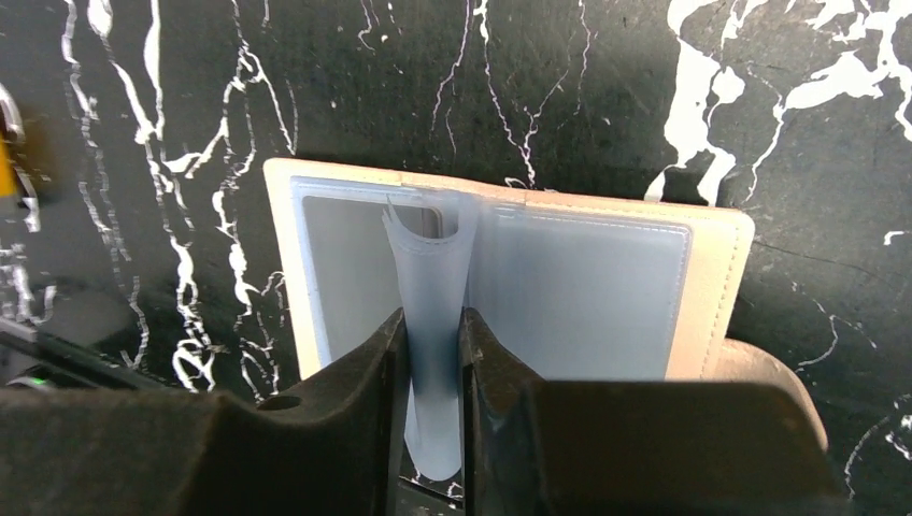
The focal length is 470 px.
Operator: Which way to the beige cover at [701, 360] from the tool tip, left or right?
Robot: right
